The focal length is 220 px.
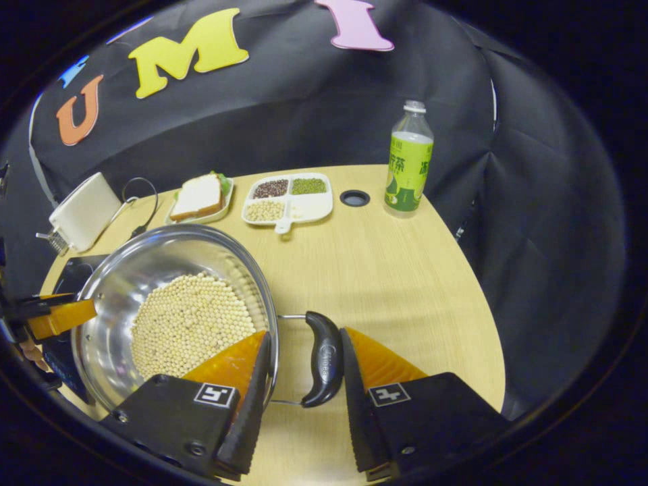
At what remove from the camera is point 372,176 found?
0.470 meters

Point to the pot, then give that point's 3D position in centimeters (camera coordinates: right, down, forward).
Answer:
[138,271], at (-24.8, 4.1, 21.4)

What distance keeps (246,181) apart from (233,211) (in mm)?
130

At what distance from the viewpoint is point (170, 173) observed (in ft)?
1.755

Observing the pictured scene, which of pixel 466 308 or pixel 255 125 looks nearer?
pixel 466 308

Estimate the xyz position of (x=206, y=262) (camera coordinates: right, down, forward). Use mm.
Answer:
(-140, 27, 236)

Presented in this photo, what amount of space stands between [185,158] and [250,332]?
0.609 m

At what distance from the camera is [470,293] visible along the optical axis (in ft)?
0.812

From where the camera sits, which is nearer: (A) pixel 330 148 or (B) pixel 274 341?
(B) pixel 274 341

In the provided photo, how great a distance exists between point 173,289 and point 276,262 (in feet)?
0.503

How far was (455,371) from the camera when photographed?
0.175 meters

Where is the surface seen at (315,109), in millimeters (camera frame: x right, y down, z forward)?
(-11, -411, 488)

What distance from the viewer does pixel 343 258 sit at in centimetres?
30.4

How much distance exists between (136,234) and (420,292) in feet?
1.790

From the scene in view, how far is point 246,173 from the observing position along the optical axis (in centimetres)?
60.4

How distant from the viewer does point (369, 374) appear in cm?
8.6

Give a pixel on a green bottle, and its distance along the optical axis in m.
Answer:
(408, 162), 0.280 m

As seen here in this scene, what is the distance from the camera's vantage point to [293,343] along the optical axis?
21.5cm

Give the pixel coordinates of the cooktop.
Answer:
(71, 273)

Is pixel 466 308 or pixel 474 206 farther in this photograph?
pixel 474 206
